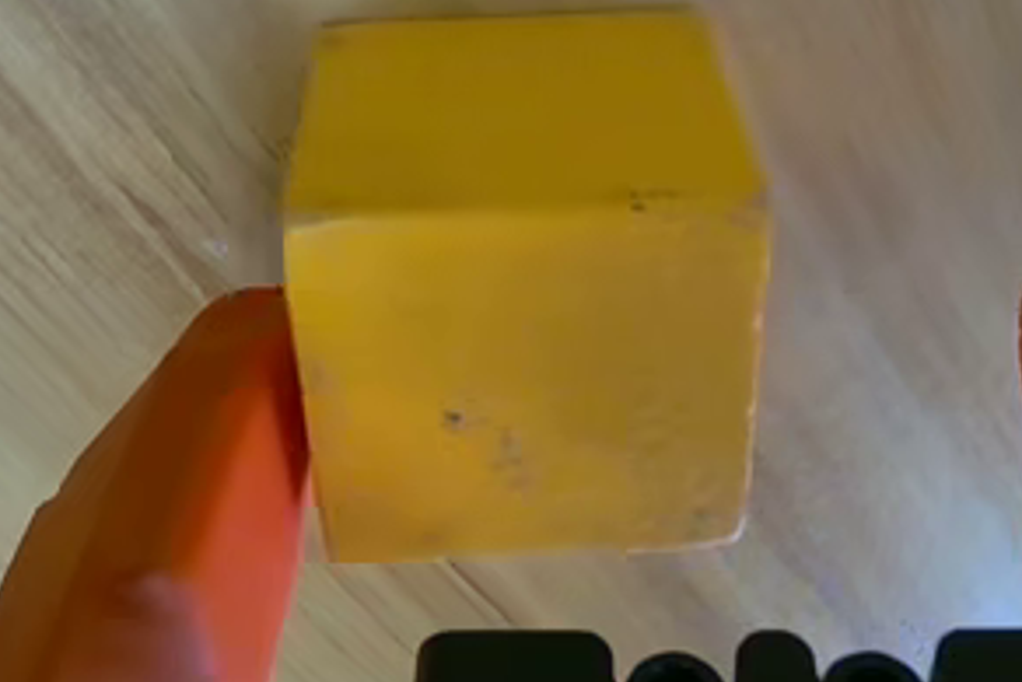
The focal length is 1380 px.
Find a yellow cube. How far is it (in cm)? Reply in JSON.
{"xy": [523, 278], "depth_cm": 11.2}
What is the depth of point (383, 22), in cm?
14.1
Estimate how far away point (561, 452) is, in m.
0.122
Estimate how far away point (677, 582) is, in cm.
19.2
